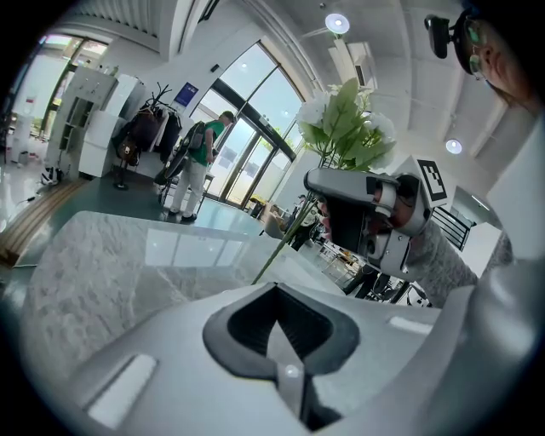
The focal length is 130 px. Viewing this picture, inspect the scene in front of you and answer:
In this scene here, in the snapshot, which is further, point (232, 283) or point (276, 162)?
point (276, 162)

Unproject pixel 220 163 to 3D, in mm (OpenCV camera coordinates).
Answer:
(-1434, -1499, 3127)

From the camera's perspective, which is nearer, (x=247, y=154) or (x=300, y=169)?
(x=247, y=154)

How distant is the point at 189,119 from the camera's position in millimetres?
1858

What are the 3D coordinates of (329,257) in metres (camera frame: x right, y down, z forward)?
(1.578, 1.062, 3.388)

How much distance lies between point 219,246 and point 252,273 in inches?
6.80

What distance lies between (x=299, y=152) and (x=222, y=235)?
4.84 meters

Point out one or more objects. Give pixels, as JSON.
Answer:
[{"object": "stem", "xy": [284, 242]}]

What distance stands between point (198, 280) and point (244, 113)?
12.579 ft

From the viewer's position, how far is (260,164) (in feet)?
12.68

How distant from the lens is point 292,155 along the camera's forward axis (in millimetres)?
4369

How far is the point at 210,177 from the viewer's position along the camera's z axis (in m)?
2.15

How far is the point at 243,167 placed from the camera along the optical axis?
11.731 ft

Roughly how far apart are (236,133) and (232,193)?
1.73m

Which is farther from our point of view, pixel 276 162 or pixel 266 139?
pixel 276 162

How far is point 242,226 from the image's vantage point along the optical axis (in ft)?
9.88

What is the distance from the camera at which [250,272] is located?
460 mm

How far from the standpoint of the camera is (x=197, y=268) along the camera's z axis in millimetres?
330
